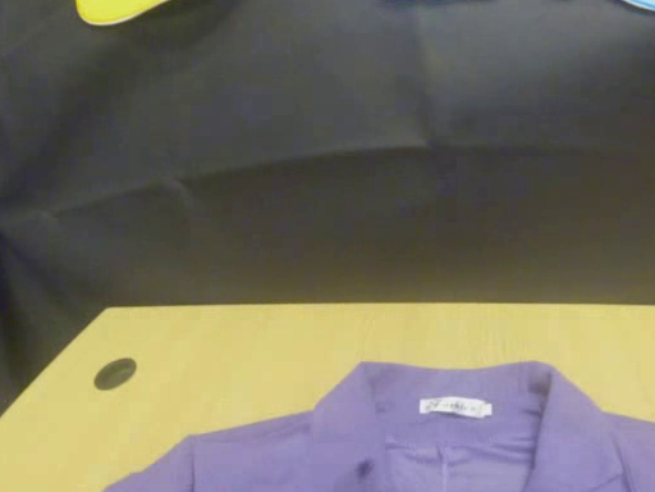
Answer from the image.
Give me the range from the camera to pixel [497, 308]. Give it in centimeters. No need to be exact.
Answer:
It's 37 cm away.
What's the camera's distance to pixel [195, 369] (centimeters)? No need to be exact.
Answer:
36 cm from the camera.
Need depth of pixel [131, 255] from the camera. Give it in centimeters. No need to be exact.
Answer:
Estimated at 51 cm.
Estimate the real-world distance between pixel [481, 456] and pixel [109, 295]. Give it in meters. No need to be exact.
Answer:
Straight line: 0.56 m.
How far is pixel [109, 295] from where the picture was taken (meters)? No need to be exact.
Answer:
That's 0.56 m.
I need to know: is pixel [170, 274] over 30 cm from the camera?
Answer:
Yes.
